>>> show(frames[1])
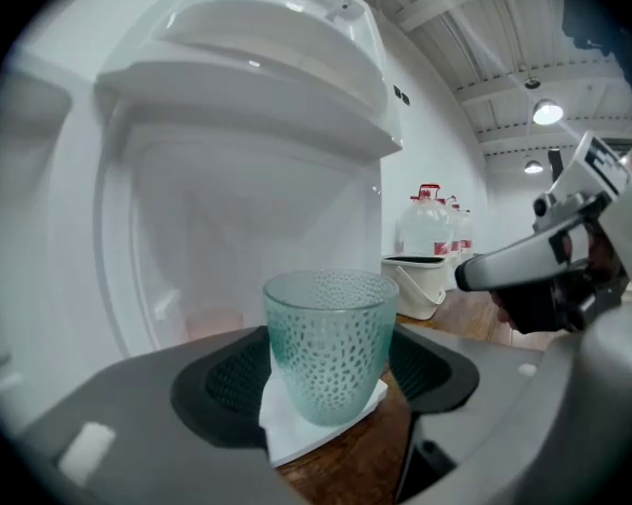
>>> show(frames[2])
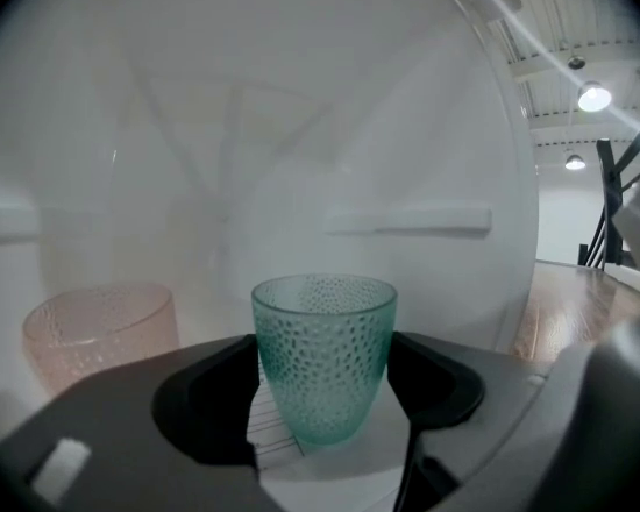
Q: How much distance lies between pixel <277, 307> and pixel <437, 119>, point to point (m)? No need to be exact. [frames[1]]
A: ~2.31 metres
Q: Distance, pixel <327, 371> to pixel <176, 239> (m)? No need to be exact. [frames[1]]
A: ~0.27 metres
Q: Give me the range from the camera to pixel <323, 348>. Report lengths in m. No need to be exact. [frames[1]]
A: ~0.06 metres
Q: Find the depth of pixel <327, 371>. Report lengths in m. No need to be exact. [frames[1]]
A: ~0.07 metres
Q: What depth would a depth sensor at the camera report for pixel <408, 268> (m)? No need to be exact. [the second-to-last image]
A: ~0.49 metres
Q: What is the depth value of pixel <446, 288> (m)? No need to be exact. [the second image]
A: ~0.09 metres
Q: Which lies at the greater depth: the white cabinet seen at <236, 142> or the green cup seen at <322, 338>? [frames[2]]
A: the white cabinet
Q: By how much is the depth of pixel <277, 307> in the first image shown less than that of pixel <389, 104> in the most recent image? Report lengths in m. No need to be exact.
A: 0.04 metres
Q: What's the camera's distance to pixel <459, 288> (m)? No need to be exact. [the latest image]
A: ~0.09 metres
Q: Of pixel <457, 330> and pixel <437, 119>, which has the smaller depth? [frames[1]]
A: pixel <457, 330>
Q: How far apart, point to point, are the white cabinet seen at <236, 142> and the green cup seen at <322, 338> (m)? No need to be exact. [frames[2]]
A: ~0.16 metres
